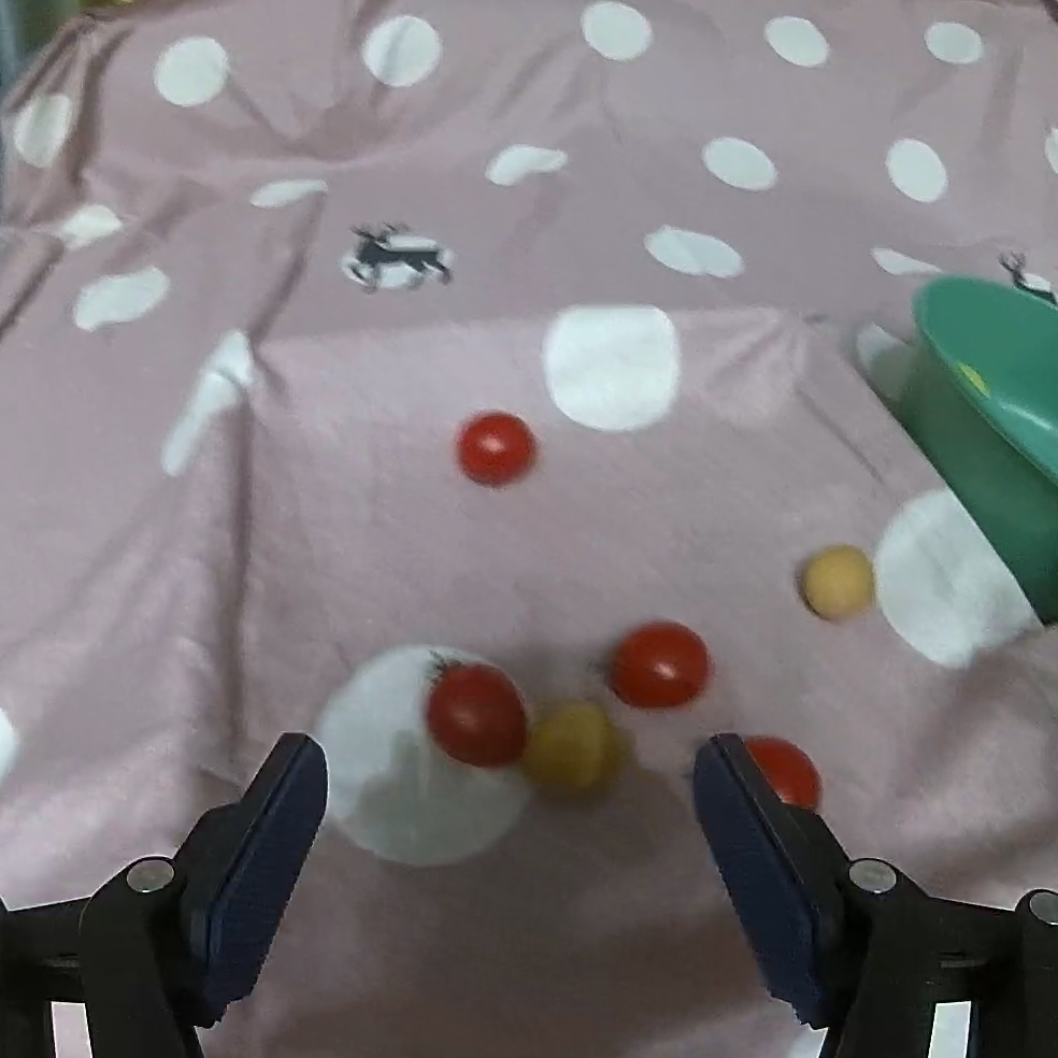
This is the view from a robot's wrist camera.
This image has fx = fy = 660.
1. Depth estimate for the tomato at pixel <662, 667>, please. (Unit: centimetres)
Close to 18.8 centimetres.
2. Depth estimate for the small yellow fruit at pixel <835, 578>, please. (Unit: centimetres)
Close to 21.3 centimetres.
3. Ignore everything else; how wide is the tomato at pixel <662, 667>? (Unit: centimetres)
About 3.1 centimetres, judging by the image.
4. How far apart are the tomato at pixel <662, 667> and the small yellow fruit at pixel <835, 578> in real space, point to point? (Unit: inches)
I get 3.1 inches.
